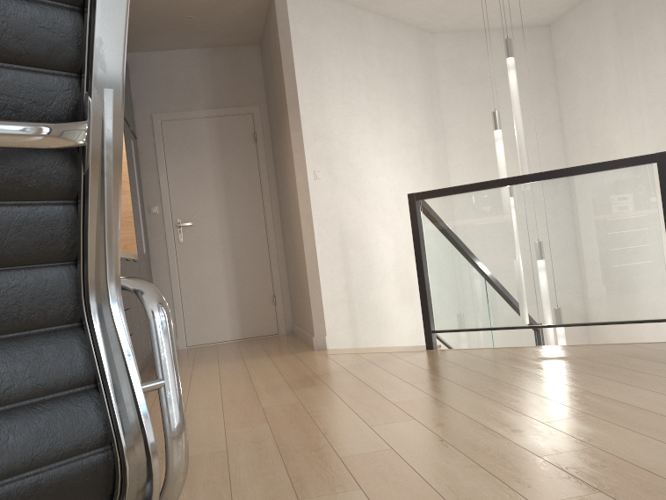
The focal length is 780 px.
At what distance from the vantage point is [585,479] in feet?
6.68

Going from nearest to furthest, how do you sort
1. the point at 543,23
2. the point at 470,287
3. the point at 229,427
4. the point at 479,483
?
the point at 479,483, the point at 229,427, the point at 470,287, the point at 543,23

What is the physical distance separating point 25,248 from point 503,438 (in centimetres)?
212

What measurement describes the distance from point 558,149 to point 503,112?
2.19ft

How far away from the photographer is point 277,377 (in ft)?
15.0

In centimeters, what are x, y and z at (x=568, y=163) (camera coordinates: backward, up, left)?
(-763, 86, -234)

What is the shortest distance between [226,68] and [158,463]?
6.76 metres

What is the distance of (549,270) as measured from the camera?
14.7 ft

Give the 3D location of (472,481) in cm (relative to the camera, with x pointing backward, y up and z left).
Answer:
(-214, -64, -38)

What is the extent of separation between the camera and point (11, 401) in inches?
26.7

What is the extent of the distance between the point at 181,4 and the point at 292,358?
2814 mm

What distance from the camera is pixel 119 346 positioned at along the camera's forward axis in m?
0.74

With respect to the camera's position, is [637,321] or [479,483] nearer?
[479,483]

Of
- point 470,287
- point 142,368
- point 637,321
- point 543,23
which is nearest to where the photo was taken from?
point 637,321

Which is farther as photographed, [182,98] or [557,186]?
[182,98]

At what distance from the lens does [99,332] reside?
2.44 ft

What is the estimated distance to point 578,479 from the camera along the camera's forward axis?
6.70ft

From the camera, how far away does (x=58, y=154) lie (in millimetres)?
705

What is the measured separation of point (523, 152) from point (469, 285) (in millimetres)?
1358

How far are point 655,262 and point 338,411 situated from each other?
6.47 ft

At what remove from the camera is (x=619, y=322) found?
4.24 metres

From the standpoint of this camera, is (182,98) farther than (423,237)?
Yes

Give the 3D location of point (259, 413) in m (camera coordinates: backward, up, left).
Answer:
(-3.53, -0.73, 0.33)
